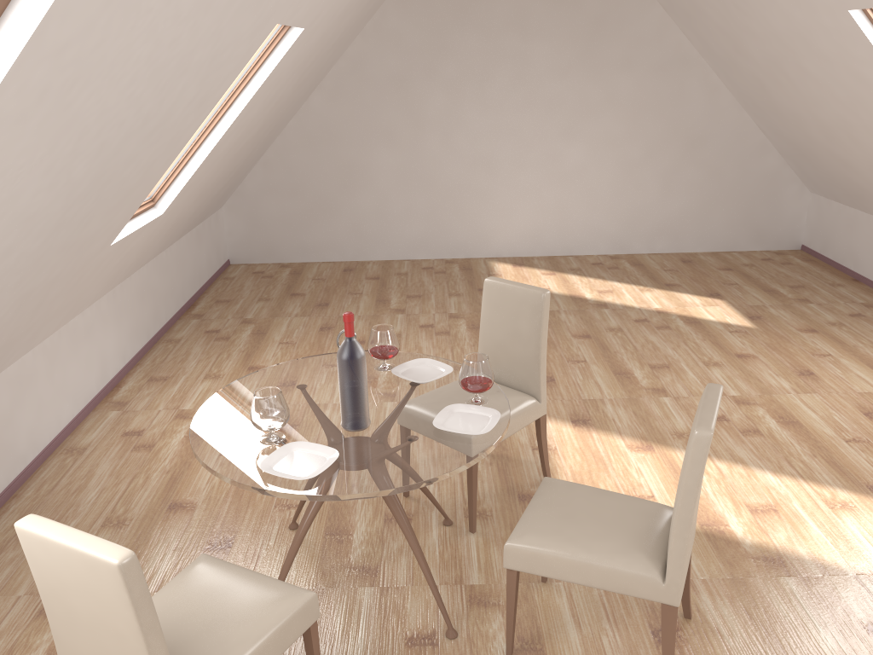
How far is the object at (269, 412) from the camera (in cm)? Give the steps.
Opposite edges: (270, 386), (270, 445)
Physical span ≈ 20.8 cm
Span in the image = 445 - 386 = 59 px
Focal length ≈ 760 px
Depth = focal length × physical span / span in the image = 760 × 20.8 / 59 = 267.9 cm
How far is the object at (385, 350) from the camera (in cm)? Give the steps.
Opposite edges: (383, 324), (383, 371)
Physical span ≈ 20.2 cm
Span in the image = 371 - 324 = 47 px
Depth = focal length × physical span / span in the image = 760 × 20.2 / 47 = 326.6 cm
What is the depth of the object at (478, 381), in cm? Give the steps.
Opposite edges: (476, 352), (476, 404)
Physical span ≈ 19.9 cm
Span in the image = 404 - 352 = 52 px
Depth = focal length × physical span / span in the image = 760 × 19.9 / 52 = 290.8 cm
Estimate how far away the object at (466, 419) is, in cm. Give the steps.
Opposite edges: (435, 415), (496, 423)
Physical span ≈ 22.5 cm
Span in the image = √((496 - 435)² + (423 - 415)²) = 62 px
Depth = focal length × physical span / span in the image = 760 × 22.5 / 62 = 275.8 cm
